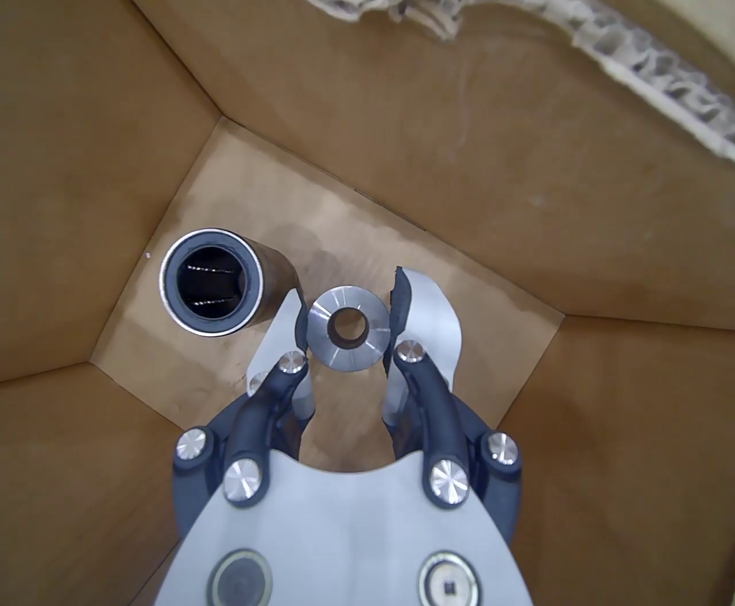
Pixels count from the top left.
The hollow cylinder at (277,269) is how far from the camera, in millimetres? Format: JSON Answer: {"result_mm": 149}
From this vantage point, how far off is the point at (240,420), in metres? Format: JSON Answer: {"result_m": 0.071}
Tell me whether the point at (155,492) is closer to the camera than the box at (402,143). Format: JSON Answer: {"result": false}
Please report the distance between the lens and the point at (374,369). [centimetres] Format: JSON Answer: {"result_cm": 19.1}
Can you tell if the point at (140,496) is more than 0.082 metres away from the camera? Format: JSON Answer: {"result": true}
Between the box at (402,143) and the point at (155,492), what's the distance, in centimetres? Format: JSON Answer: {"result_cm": 22.2}
